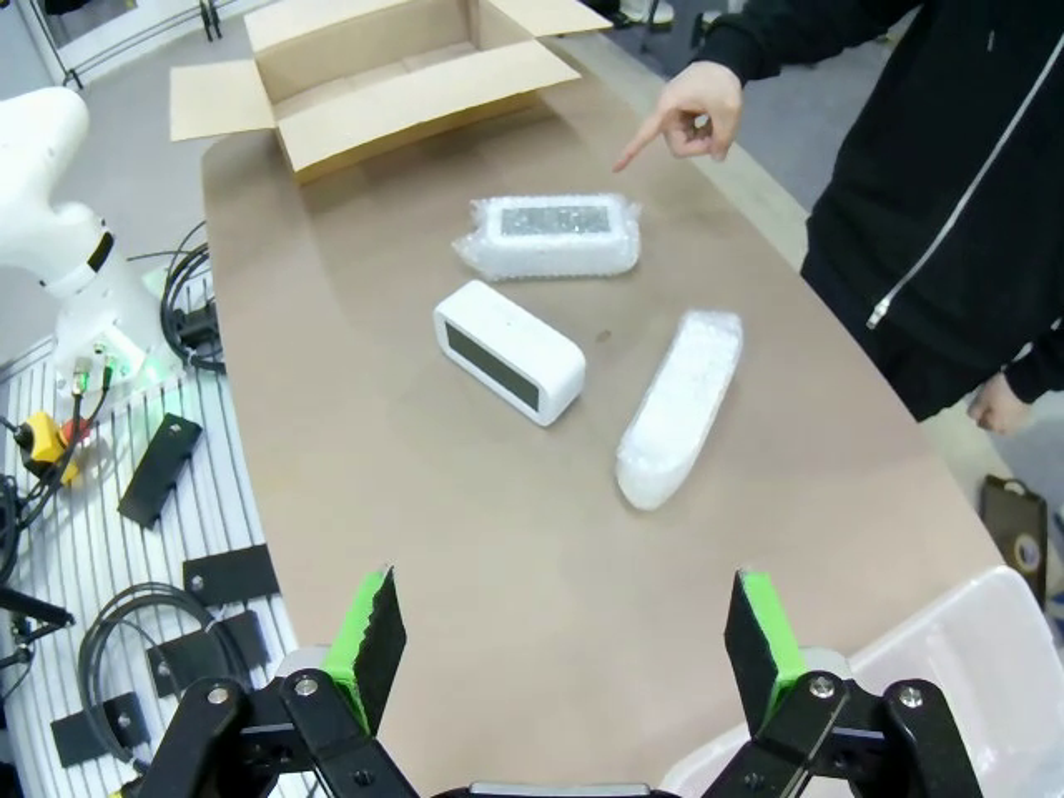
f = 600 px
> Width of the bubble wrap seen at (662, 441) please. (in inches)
Somewhere near 2.2 inches.
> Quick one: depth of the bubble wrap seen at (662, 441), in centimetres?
The bubble wrap seen at (662, 441) sits about 42.9 centimetres away.
